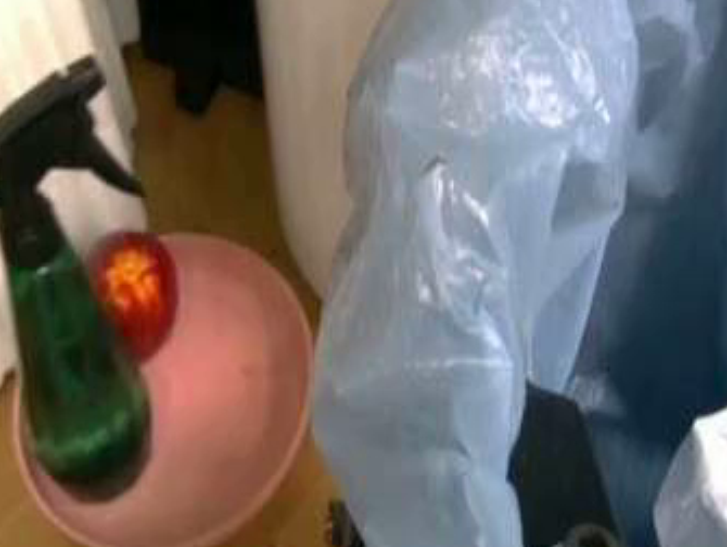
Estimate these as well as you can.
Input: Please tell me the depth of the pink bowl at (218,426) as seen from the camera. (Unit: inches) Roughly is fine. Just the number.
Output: 20
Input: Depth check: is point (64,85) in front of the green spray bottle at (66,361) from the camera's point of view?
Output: Yes.
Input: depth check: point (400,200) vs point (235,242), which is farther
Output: point (235,242)
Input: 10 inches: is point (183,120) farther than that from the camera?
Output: Yes.
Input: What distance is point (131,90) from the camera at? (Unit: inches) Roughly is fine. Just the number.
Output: 27
